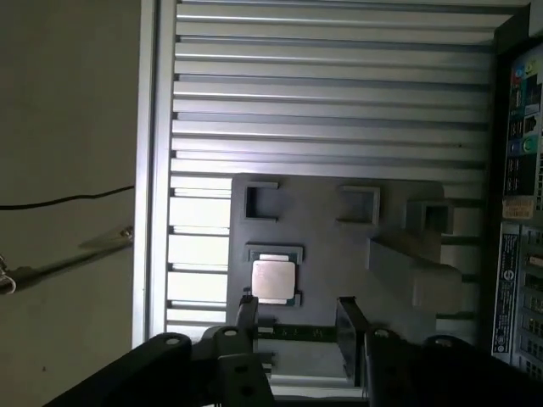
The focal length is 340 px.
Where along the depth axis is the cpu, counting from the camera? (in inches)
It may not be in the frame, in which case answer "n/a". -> about 13.0 inches
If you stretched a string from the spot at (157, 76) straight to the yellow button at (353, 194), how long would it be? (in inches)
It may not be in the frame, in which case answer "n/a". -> n/a
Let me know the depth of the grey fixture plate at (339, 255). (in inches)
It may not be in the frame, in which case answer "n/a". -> about 13.5 inches
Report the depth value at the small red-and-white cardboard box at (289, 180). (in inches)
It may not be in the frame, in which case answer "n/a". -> n/a
